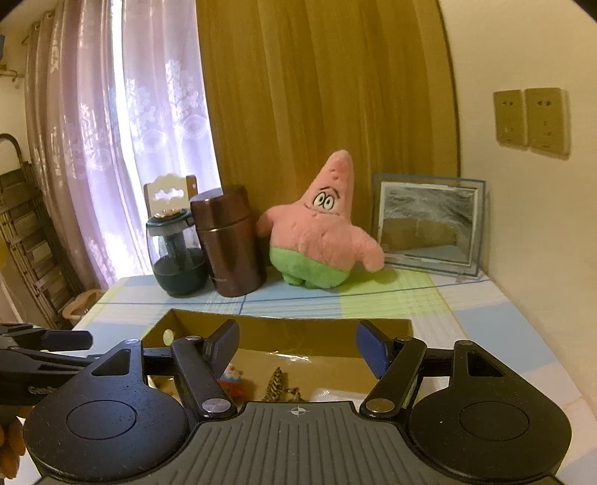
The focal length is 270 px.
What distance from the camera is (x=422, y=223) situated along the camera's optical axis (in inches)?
18.67

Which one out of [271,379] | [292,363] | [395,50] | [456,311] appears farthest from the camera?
[395,50]

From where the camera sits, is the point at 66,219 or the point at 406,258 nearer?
the point at 406,258

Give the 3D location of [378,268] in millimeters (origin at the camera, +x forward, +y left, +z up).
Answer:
(459, -136, -16)

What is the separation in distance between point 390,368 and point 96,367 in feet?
0.293

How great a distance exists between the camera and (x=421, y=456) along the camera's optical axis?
1.58 inches

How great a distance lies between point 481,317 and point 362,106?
42.1 centimetres

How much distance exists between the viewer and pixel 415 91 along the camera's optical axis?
17.25 inches

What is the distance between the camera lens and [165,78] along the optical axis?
1110 millimetres

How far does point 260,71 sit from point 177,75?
1033mm

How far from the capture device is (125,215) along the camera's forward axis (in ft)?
4.698

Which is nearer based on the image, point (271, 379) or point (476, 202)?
point (271, 379)

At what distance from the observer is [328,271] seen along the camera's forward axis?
45.7 cm

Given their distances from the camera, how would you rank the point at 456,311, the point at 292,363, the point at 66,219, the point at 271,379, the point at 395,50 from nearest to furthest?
the point at 271,379 < the point at 292,363 < the point at 456,311 < the point at 395,50 < the point at 66,219

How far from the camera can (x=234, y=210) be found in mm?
470

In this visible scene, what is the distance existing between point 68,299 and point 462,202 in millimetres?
2454

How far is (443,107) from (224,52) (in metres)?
0.445

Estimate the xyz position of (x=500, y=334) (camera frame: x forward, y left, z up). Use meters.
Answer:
(0.307, -0.286, -0.108)

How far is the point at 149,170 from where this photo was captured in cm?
133.3

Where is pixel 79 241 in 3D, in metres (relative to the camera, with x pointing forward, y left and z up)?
(1.539, 1.550, 0.122)

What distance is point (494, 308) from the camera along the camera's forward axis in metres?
0.356

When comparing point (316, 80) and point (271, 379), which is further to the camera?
point (316, 80)

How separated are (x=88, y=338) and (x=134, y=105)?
1503mm
